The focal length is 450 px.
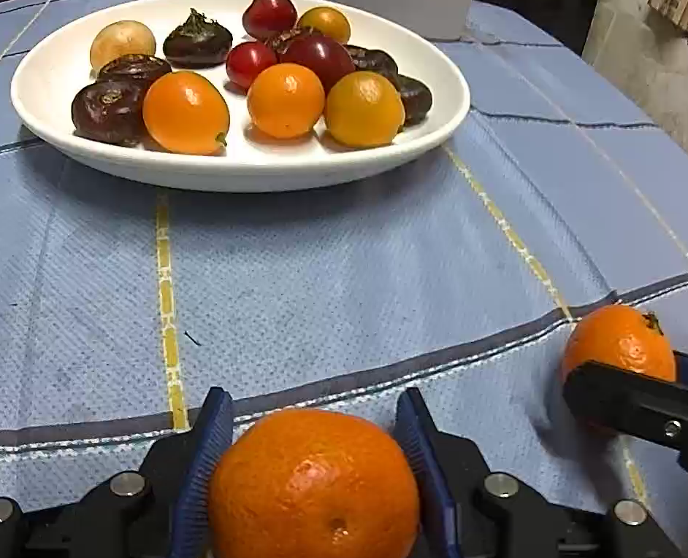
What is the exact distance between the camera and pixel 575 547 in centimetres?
6.5

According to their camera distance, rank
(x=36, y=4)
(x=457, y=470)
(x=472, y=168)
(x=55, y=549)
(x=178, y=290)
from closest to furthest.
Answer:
(x=55, y=549) → (x=457, y=470) → (x=178, y=290) → (x=472, y=168) → (x=36, y=4)

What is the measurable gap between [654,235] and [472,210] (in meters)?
0.14

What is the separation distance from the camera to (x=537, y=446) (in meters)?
0.14

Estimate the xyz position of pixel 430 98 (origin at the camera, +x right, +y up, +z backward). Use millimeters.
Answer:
(48, 98, -227)

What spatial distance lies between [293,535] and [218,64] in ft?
0.90

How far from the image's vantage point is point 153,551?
6.0cm

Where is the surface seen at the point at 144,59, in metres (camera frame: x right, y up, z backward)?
(-0.104, 0.119, -0.203)

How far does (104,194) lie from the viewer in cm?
17.5

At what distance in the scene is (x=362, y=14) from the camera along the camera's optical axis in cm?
30.3

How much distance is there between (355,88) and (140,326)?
135 mm

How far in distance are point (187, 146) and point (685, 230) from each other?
33.0 centimetres

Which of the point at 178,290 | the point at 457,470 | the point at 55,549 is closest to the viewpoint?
the point at 55,549

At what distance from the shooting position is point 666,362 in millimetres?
121

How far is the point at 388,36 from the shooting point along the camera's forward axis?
0.961 feet

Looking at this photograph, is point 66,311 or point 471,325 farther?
point 471,325

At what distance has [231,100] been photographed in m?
0.23

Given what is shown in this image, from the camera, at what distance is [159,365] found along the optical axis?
131 millimetres

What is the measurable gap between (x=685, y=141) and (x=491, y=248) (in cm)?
147.7

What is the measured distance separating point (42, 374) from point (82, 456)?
0.107 ft

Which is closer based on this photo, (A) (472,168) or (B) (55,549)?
(B) (55,549)

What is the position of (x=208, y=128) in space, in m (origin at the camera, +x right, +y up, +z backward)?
(-0.055, 0.062, -0.171)

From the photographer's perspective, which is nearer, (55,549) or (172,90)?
(55,549)
